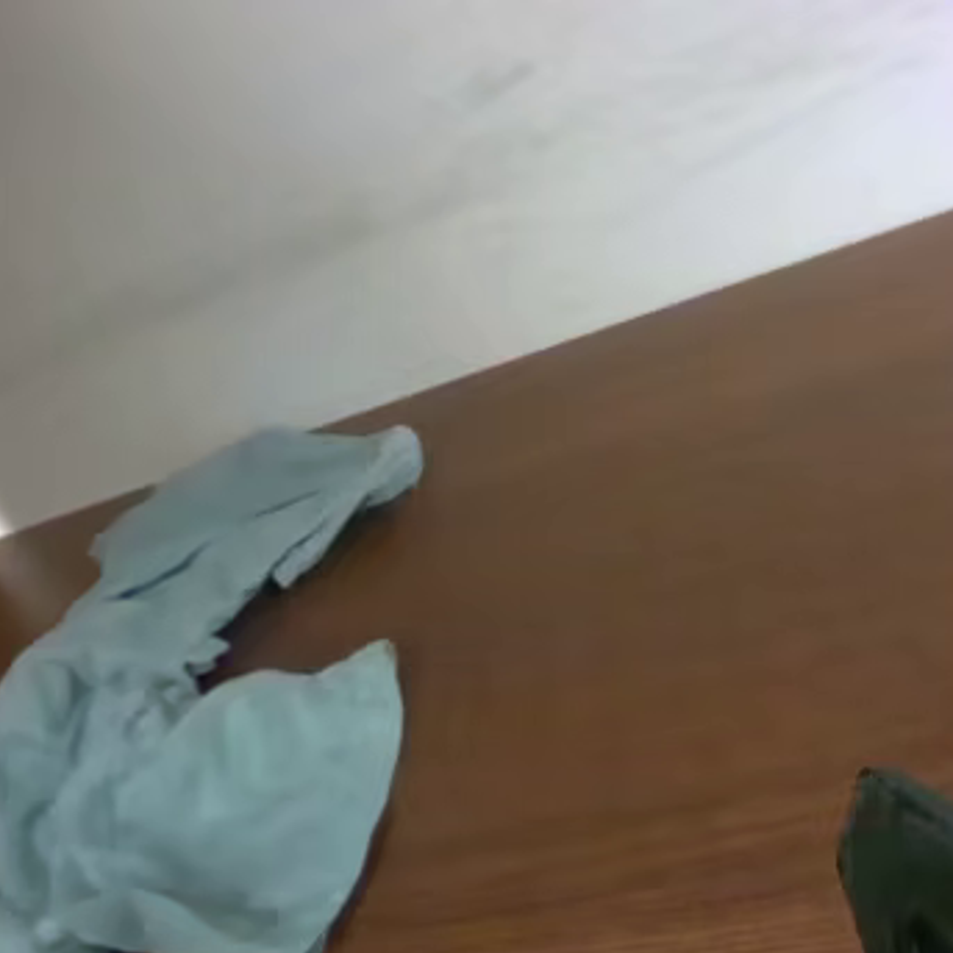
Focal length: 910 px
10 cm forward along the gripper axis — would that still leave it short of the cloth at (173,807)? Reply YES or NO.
YES.
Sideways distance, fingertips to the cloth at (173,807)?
For the cloth at (173,807): 4 in left.
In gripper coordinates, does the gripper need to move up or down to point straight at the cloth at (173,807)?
Move down.
